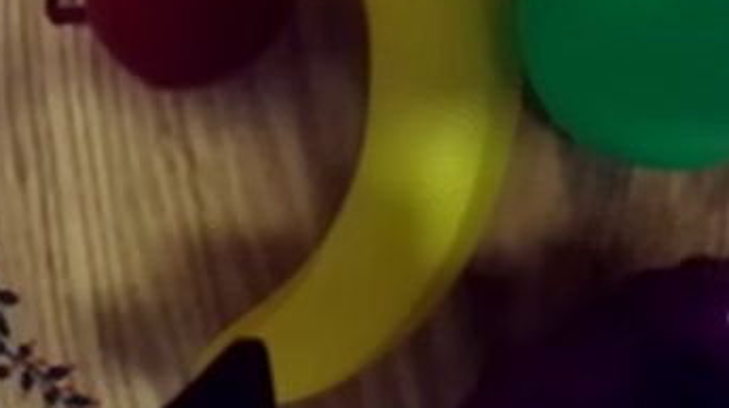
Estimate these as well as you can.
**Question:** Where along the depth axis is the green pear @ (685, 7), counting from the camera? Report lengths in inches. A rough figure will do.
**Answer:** 5 in

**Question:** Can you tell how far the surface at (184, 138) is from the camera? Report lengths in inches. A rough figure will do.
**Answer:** 9 in

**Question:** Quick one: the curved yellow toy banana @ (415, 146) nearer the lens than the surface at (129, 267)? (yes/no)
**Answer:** yes

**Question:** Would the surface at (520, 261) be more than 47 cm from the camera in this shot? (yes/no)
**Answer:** no

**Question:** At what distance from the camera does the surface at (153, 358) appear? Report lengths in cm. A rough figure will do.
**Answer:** 24 cm

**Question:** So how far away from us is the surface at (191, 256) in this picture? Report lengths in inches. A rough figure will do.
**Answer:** 9 in

